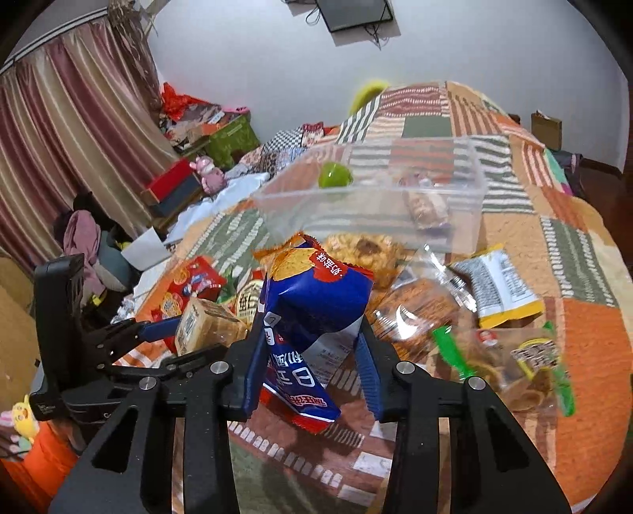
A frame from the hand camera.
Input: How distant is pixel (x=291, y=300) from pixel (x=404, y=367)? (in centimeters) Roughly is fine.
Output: It's about 5 centimeters.
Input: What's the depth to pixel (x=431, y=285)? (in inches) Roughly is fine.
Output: That's 7 inches.
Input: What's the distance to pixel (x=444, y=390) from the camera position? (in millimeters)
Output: It's roughly 66 millimeters from the lens.
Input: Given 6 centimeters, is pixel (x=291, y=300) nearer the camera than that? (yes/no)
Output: no
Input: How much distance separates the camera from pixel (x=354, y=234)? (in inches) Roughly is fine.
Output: The camera is 9 inches from pixel (x=354, y=234).
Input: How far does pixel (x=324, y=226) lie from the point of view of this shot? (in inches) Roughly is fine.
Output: About 11 inches.
